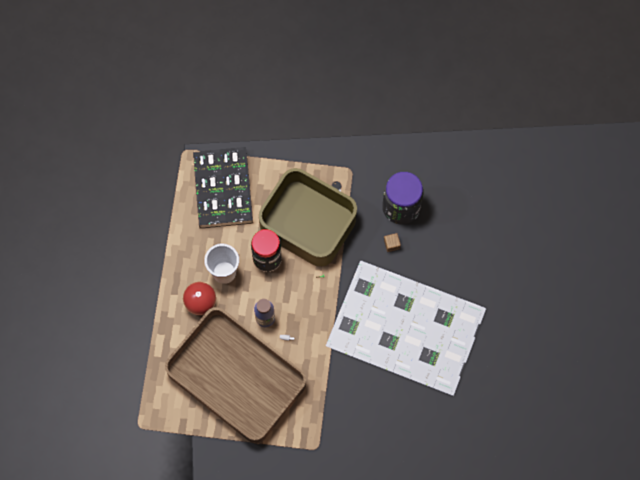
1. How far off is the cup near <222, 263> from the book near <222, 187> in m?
0.17
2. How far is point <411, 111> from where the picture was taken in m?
3.97
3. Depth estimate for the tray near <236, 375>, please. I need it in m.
3.00
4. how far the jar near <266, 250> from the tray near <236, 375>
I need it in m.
0.28
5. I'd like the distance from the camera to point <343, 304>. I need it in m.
3.05
